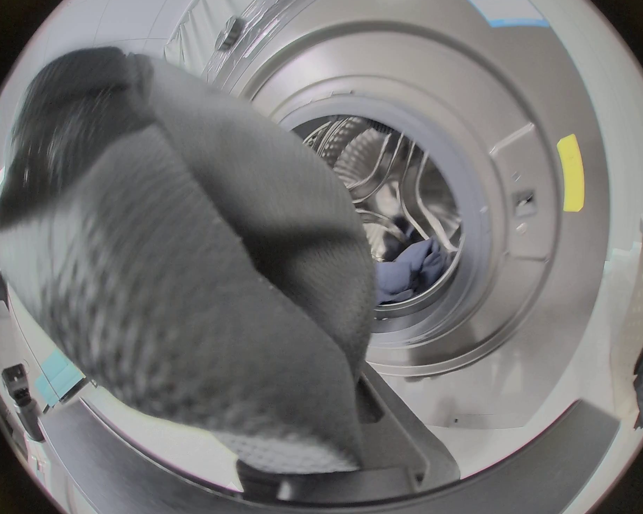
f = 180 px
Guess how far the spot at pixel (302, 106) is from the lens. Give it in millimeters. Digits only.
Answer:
157
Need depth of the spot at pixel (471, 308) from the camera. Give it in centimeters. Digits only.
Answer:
15.4
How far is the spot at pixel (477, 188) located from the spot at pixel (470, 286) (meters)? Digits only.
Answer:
0.091
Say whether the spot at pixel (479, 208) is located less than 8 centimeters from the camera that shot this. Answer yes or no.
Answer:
No
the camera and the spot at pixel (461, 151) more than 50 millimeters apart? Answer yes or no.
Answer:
Yes
